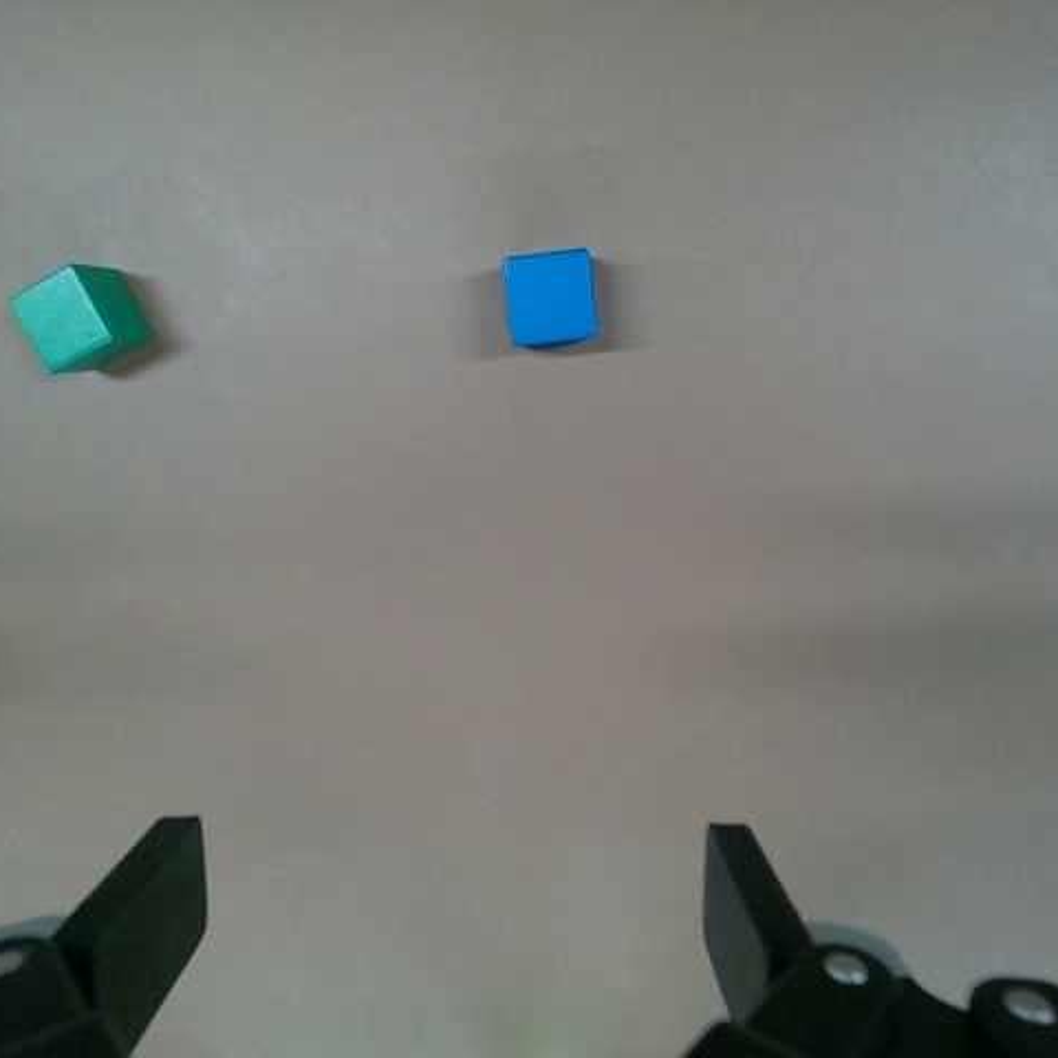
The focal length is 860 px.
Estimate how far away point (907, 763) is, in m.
0.576
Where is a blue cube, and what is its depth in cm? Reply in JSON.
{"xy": [552, 298], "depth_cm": 48.1}
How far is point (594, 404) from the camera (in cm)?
54.0
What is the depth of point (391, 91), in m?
0.508
